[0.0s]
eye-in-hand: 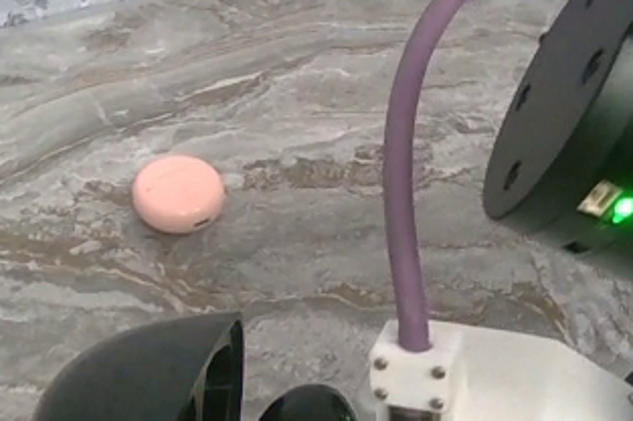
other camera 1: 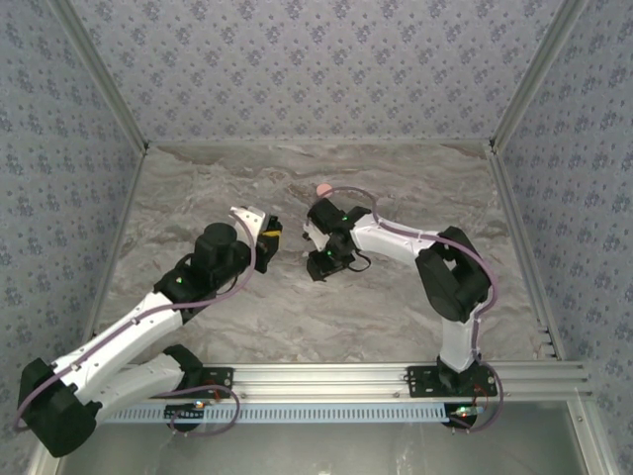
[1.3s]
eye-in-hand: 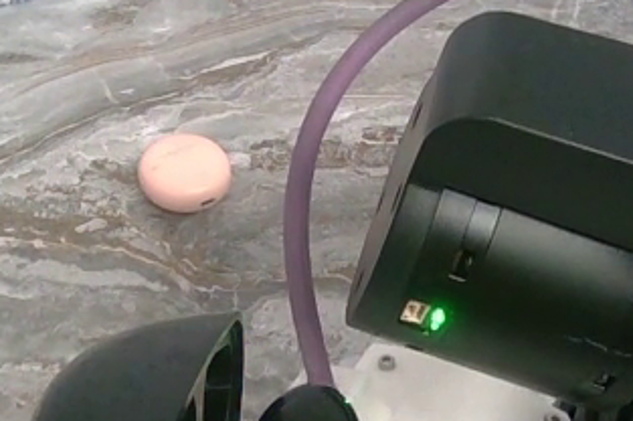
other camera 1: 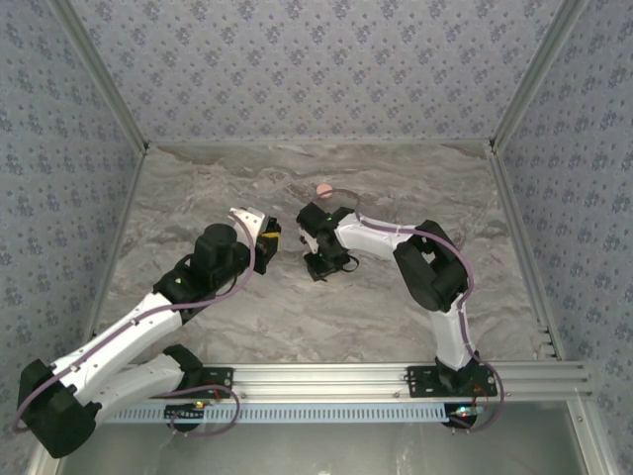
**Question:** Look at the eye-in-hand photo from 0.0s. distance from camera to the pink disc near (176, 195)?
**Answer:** Roughly 16.5 inches.

